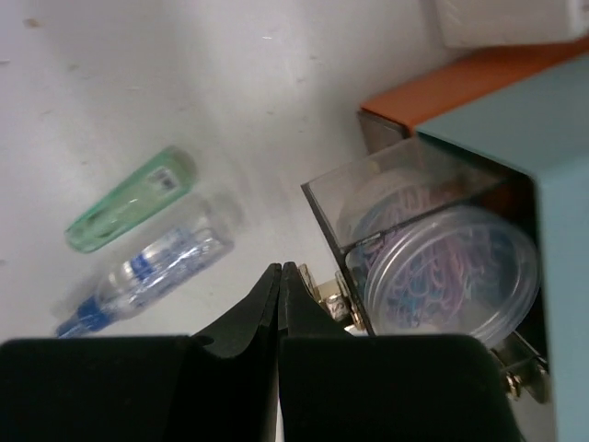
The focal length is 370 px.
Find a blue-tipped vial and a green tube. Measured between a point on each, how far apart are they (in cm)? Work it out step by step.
Blue-tipped vial: at (147, 269), depth ~ 23.5 cm
Green tube: at (129, 201), depth ~ 21.2 cm
Gap across the image ~ 4.3 cm
Depth gap = 23.5 - 21.2 = 2.3 cm
Distance = sqrt(gap across the image**2 + depth gap**2) = sqrt(4.3**2 + 2.3**2) = 4.9 cm
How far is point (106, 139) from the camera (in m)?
0.21
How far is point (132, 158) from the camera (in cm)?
21.4
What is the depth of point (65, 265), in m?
0.23
